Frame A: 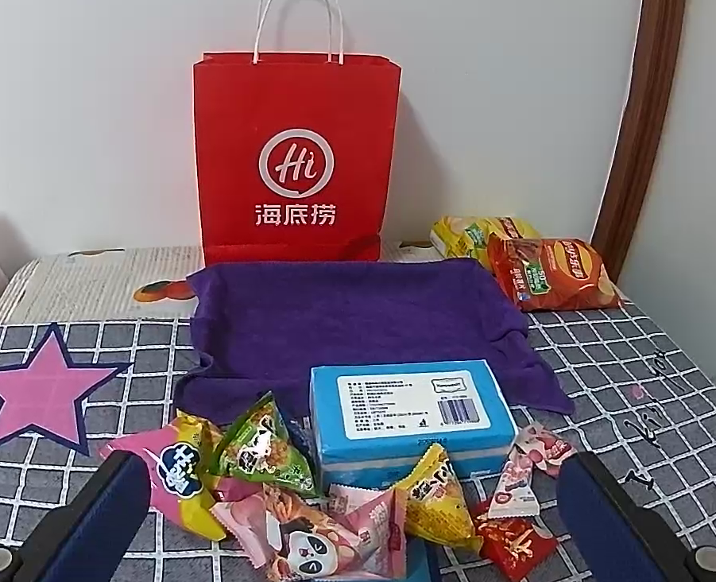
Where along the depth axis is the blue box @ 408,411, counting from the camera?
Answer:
367 mm
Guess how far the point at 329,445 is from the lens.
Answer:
336 mm
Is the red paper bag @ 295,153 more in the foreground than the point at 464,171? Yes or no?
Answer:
yes
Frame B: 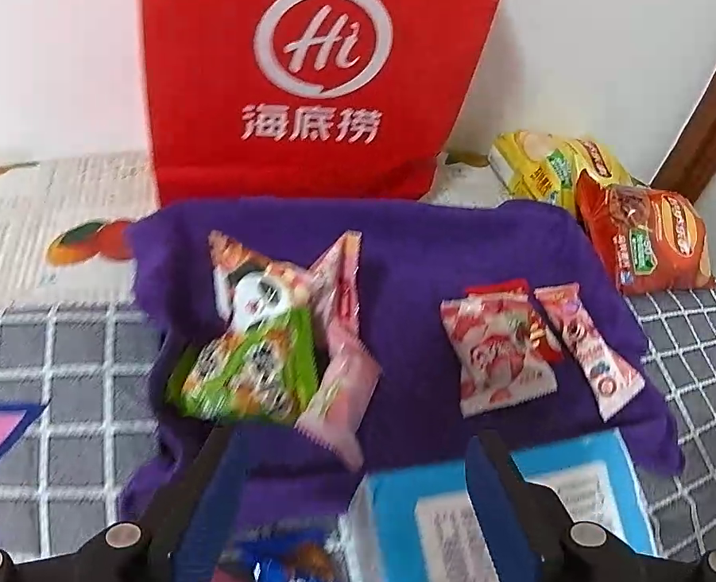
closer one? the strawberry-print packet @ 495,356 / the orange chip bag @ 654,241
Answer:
the strawberry-print packet
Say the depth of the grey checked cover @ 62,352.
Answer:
270 mm
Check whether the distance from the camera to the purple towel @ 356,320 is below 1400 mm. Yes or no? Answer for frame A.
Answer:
yes
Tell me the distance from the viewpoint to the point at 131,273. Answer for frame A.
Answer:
602 mm
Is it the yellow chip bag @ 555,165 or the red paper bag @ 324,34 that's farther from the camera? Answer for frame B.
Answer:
the yellow chip bag
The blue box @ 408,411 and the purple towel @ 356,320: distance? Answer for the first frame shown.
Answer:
198 mm
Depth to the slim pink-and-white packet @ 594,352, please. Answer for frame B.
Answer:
325 mm
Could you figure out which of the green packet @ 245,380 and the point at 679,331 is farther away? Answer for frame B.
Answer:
the point at 679,331
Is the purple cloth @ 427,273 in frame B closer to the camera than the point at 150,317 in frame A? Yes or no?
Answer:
yes
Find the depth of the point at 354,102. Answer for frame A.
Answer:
512 mm
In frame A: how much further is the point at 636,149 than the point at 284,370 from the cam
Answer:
265 mm
